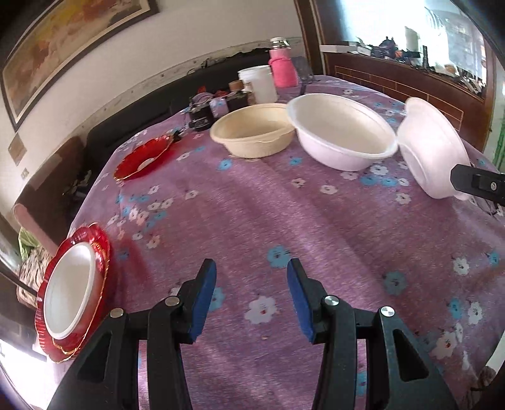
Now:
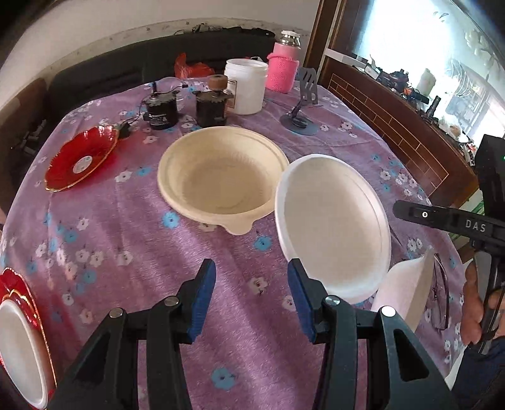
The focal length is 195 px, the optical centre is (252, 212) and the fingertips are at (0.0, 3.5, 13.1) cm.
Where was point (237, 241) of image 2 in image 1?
[276, 164]
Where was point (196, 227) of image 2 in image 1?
[244, 161]
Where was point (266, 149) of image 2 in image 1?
[282, 110]
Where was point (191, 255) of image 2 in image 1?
[243, 177]
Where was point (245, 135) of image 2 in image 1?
[266, 106]
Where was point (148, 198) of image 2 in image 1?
[205, 160]
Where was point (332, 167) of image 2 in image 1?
[327, 99]
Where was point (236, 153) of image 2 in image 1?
[265, 121]
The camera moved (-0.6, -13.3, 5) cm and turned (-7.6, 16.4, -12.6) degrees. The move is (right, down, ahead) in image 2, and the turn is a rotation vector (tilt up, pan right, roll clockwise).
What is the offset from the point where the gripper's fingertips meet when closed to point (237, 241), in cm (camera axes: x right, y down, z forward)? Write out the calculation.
In image 1: (276, 164)
Lens distortion: small
Without the rotation = (276, 164) rotated by (7.6, -16.4, 12.6) degrees = (233, 136)
Disparity in y = 136 - 241 = -105 px
Pixels from centre = 136 - 212 = -76 px
Depth = (focal length × move down - pixels from centre × move ahead) / disparity = (195 × (-13.3) - (-76) × 5) / (-105) = (-2593.5 - (-380)) / (-105) = -2213.5 / (-105) = 21.1 cm
Right of the camera = (x - centre x) × depth / focal length = (237 - 252) × 21.1 / 195 = -1.6 cm
Down from the camera = (y - centre y) × depth / focal length = (241 - 212) × 21.1 / 195 = 3.1 cm
Offset = (right, down, depth) - fingertips = (-1.6, 3.1, 21.1) - (0.0, 3.5, 13.1) = (-1.6, -0.4, 8.0) cm
Between the fingers? no
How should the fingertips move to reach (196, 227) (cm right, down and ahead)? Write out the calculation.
In image 1: (244, 161)
Lens distortion: small
Without the rotation = (244, 161) rotated by (7.6, -16.4, 12.6) degrees = (200, 122)
Disparity in y = 122 - 227 = -105 px
Pixels from centre = 122 - 212 = -90 px
Depth = (focal length × move down - pixels from centre × move ahead) / disparity = (195 × (-13.3) - (-90) × 5) / (-105) = (-2593.5 - (-450)) / (-105) = -2143.5 / (-105) = 20.4 cm
Right of the camera = (x - centre x) × depth / focal length = (196 - 252) × 20.4 / 195 = -5.9 cm
Down from the camera = (y - centre y) × depth / focal length = (227 - 212) × 20.4 / 195 = 1.6 cm
Offset = (right, down, depth) - fingertips = (-5.9, 1.6, 20.4) - (0.0, 3.5, 13.1) = (-5.9, -1.9, 7.3) cm
Between the fingers? no
